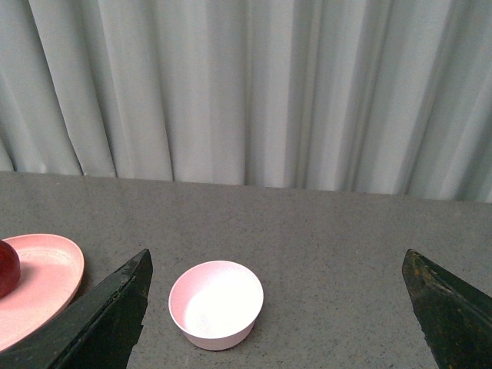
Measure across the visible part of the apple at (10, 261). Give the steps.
Physical size ~ 6.9 cm
Edges: (10, 245), (10, 292)
Size in the image = 292 - 245 = 47 px
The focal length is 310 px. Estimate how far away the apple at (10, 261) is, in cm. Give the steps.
Depth = focal length * physical size / size in the image = 310 * 6.9 / 47 = 45.5 cm
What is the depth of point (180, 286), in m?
0.422
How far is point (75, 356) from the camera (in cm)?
6.3
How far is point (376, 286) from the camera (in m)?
0.464
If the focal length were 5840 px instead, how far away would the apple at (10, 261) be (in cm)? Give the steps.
Depth = focal length * physical size / size in the image = 5840 * 6.9 / 47 = 857.4 cm
